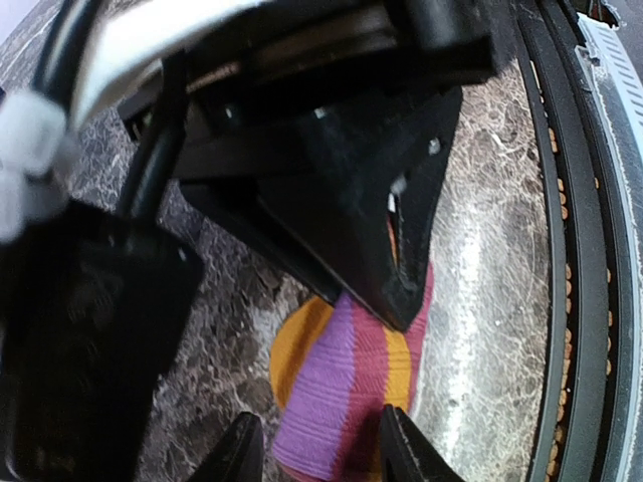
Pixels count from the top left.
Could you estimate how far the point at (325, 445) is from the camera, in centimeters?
It's 9.6 cm away.

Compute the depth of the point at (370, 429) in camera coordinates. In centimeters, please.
That's 9.7 cm.

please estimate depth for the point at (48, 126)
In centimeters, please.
About 2.2 cm from the camera.

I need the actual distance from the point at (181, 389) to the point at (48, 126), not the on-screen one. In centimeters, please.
It's about 14.8 cm.

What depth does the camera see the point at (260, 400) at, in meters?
The camera is 0.138 m from the point at (260, 400).

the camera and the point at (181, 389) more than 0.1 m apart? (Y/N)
Y.

